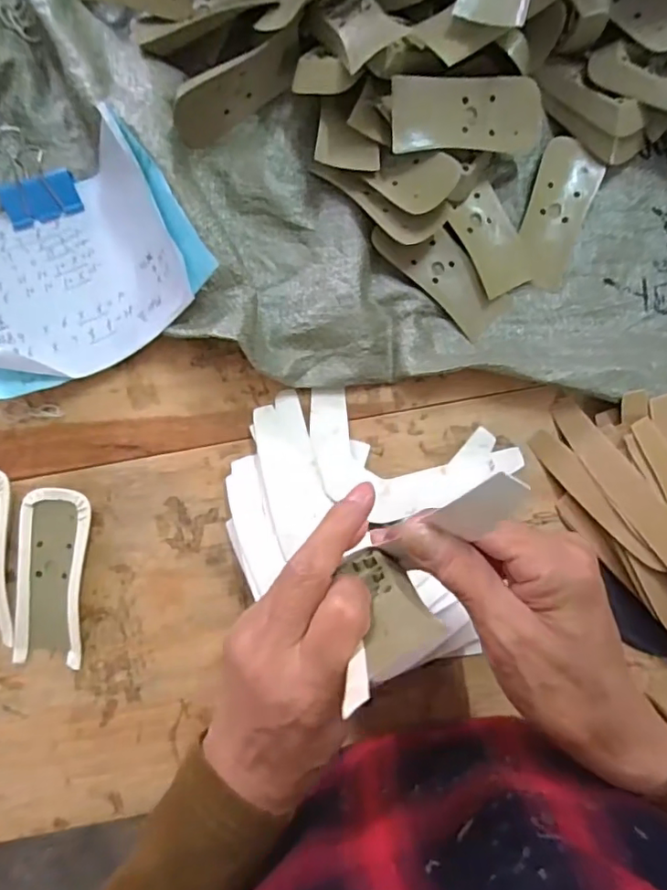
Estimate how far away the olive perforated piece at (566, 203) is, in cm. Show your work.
Endpoints: (585, 150), (531, 283)
Actual size: about 10.3 cm
Apparent size = sqrt((585 - 531)^2 + (283 - 150)^2) = 144 px
Focal length: about 540 px
Depth = focal length * actual size / apparent size = 540 * 10.3 / 144 = 38.6 cm
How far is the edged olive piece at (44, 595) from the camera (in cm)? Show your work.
Endpoints: (37, 489), (24, 662)
Actual size: about 11.8 cm
Apparent size = sqrt((37 - 24)^2 + (662 - 489)^2) = 173 px
Depth = focal length * actual size / apparent size = 540 * 11.8 / 173 = 36.8 cm
